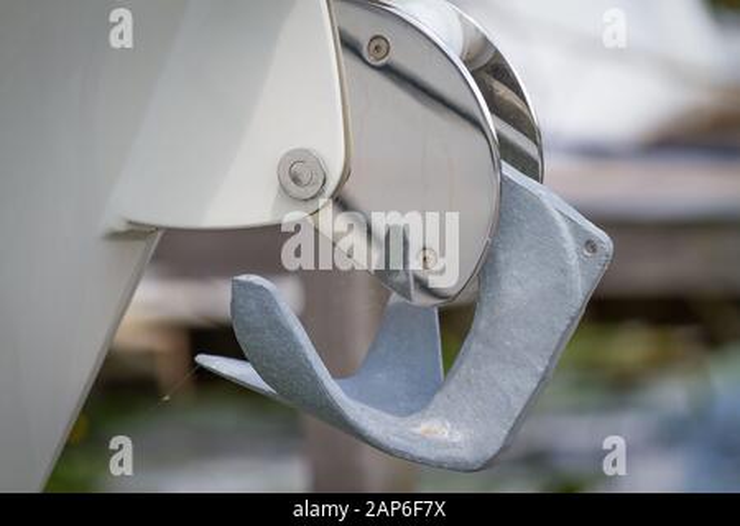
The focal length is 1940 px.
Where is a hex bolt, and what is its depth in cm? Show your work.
Position in the image: (301, 175)
Edge pixels: (293, 150), (309, 199)
Apparent span = √((309 - 293)² + (199 - 150)²) = 52 px
Actual span ≈ 3.2 cm
Distance = focal length · actual span / apparent span = 1940 · 3.2 / 52 = 119.4 cm
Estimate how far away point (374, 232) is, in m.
1.21
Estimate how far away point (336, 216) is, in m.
1.21
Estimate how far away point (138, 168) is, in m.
1.24
